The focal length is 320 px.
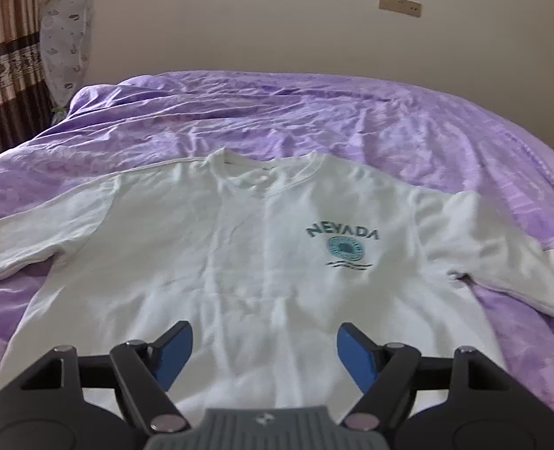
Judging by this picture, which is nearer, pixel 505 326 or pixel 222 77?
pixel 505 326

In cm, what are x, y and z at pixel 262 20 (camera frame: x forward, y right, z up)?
(154.5, -6.8, 112.6)

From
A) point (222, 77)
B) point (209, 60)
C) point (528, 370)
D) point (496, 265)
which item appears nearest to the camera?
point (528, 370)

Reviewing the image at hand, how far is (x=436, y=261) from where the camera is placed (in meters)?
0.377

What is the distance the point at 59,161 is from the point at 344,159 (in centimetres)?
52.7

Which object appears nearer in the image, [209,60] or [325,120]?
[325,120]

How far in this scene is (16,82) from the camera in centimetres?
123.4

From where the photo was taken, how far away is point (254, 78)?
1040mm

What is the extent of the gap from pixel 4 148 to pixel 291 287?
5.837 feet

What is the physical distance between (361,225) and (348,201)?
0.052 metres

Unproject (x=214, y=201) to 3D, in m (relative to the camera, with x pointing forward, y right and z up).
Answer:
(0.463, -0.088, 0.035)

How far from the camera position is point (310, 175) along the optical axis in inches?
20.15

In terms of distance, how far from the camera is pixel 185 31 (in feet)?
5.181

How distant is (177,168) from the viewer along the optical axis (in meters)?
0.518

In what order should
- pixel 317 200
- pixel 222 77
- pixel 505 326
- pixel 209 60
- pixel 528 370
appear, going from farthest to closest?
pixel 209 60 → pixel 222 77 → pixel 317 200 → pixel 505 326 → pixel 528 370

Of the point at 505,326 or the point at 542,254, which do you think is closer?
the point at 505,326

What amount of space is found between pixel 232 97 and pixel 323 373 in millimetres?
787

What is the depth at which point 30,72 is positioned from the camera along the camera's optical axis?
1.352 metres

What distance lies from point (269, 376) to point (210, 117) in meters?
0.652

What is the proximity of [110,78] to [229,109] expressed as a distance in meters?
1.447

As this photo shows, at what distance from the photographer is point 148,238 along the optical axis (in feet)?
1.287

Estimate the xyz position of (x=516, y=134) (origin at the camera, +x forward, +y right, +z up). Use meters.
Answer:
(0.760, 0.711, 0.284)

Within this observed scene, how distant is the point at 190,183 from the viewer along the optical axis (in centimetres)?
48.9
